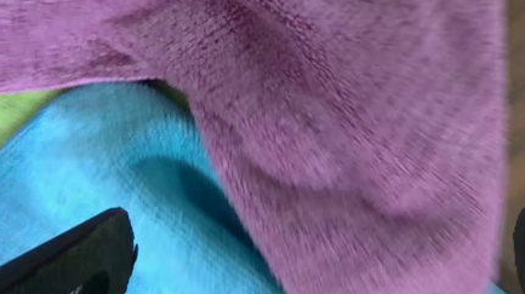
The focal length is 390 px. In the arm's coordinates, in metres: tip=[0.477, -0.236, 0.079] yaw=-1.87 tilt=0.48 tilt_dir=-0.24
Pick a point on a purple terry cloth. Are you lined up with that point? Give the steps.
Purple terry cloth: at (303, 3)
Going straight down, the gripper lands at: (321, 198)
Gap right in the picture: about -0.008 m
Gap up in the picture: about 0.072 m
Picture right, in the arm's axes = (cos(yaw), sin(yaw)) = (cos(-1.87), sin(-1.87)) = (-0.295, -0.956)
Picture up, in the arm's axes = (-sin(yaw), cos(yaw)) = (0.956, -0.295)
Move = gap right * picture right + gap up * picture up = -0.008 * (-0.295, -0.956) + 0.072 * (0.956, -0.295) = (0.071, -0.014) m
New position = tip + move = (0.477, -0.236) + (0.071, -0.014) = (0.548, -0.250) m
Distance to move = sqrt(0.071^2 + (-0.014)^2) = 0.072 m
Lined up (within 0.02 m)? 0.072 >= 0.02, so no
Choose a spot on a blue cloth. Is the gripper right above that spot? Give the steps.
Blue cloth: at (107, 151)
Going straight down, the gripper lands at: (321, 198)
Gap right in the picture: about -0.076 m
Gap up in the picture: about 0.016 m
Picture right, in the arm's axes = (cos(yaw), sin(yaw)) = (cos(-1.87), sin(-1.87)) = (-0.295, -0.956)
Picture up, in the arm's axes = (-sin(yaw), cos(yaw)) = (0.956, -0.295)
Move = gap right * picture right + gap up * picture up = -0.076 * (-0.295, -0.956) + 0.016 * (0.956, -0.295) = (0.038, 0.068) m
New position = tip + move = (0.477, -0.236) + (0.038, 0.068) = (0.515, -0.168) m
Distance to move = sqrt(0.038^2 + 0.068^2) = 0.078 m
Lined up (within 0.02 m)? 0.078 >= 0.02, so no
